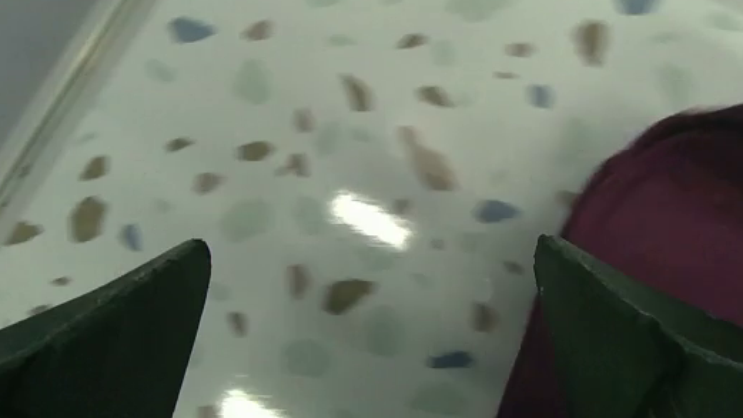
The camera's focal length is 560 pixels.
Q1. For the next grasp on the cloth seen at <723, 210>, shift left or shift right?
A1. Looks like right.

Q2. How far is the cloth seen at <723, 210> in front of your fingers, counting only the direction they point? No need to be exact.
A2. Close to 3 centimetres.

